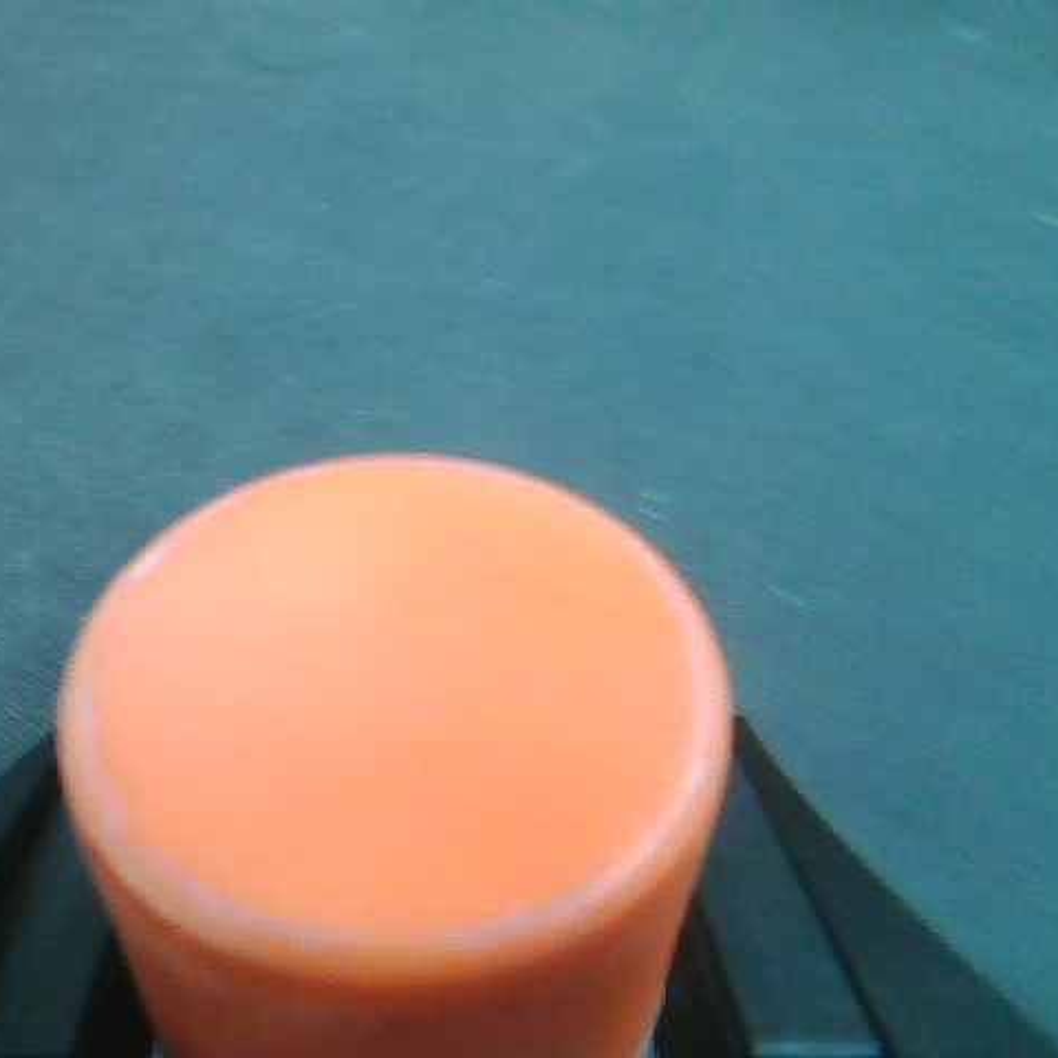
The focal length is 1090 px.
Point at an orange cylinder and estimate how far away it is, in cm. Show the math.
Location: (393, 706)
Endpoints: (58, 756), (730, 756)
Size in pixels = 730 - 58 = 672 px
Real size ~ 4.5 cm
Distance from the camera = focal length * real size / size in pixels = 1090 * 4.5 / 672 = 7.3 cm
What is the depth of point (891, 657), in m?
0.228
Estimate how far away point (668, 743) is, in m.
0.072
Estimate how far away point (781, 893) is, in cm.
8.1
